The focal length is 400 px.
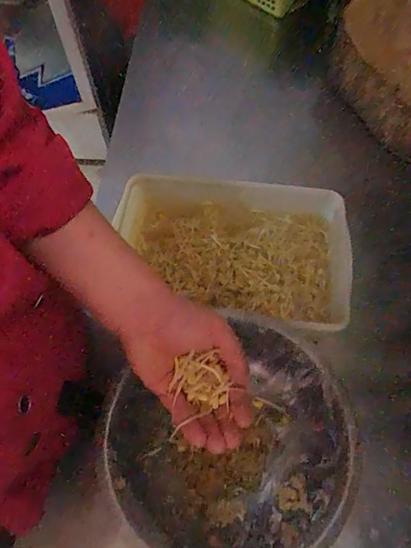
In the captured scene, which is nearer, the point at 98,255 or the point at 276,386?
the point at 98,255

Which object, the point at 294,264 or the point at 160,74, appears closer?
the point at 160,74

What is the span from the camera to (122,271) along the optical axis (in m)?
0.37

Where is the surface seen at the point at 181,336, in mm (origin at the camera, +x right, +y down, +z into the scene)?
(-22, 58, 369)

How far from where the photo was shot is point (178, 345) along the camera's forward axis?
371 mm

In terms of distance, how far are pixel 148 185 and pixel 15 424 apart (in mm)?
392

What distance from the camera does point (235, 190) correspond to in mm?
620

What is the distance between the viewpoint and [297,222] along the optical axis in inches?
24.22

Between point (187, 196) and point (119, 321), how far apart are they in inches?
12.96

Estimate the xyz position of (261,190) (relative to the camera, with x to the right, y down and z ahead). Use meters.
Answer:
(0.084, -0.126, 0.606)

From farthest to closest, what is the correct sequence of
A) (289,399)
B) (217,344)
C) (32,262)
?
1. (289,399)
2. (217,344)
3. (32,262)

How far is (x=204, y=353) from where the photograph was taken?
1.220 ft

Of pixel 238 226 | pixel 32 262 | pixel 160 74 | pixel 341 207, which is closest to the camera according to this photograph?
pixel 32 262

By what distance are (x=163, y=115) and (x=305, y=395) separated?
398 millimetres

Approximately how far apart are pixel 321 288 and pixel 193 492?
318 millimetres

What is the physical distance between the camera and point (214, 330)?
36.8 cm

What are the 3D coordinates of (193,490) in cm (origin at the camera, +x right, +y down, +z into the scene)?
(-1.5, 26.2, 48.5)

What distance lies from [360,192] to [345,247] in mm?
87

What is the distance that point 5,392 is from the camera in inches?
13.89

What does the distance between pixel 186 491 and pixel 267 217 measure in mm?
396

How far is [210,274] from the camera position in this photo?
0.59m

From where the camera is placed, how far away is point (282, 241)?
2.030 feet
